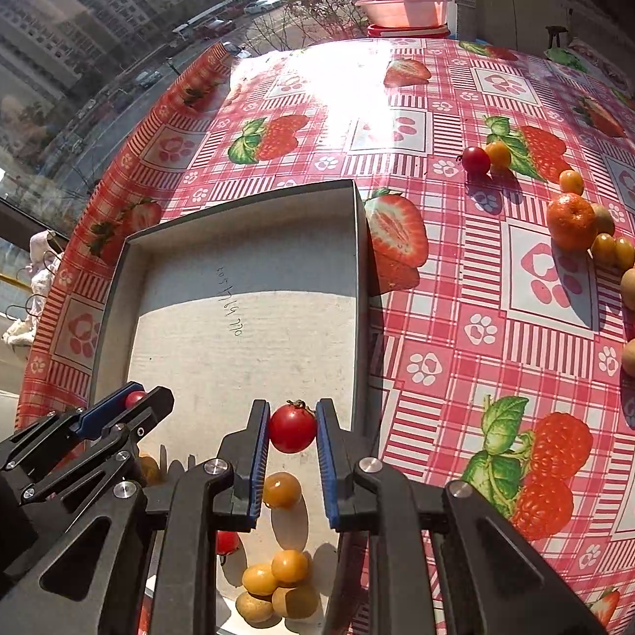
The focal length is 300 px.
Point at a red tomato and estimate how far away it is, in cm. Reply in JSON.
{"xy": [293, 424], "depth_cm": 11.3}
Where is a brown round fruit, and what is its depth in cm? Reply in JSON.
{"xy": [283, 488], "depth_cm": 14.2}
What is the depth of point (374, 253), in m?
0.180
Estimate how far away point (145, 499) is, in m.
0.066
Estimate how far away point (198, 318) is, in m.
0.215
